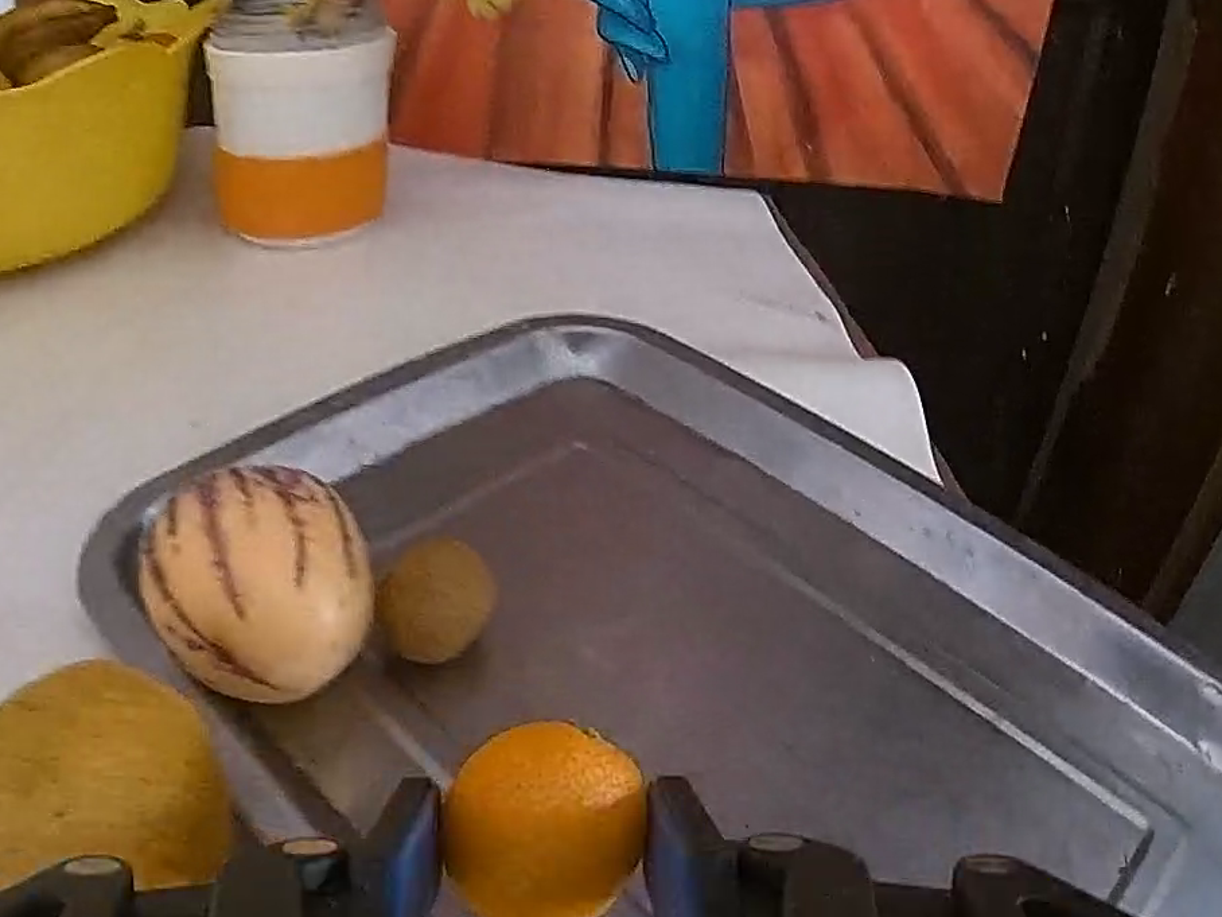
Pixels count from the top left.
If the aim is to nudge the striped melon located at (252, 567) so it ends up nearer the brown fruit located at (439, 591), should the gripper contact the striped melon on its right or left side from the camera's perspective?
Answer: Left
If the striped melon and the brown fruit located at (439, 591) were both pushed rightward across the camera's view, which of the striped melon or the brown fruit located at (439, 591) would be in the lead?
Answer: The brown fruit
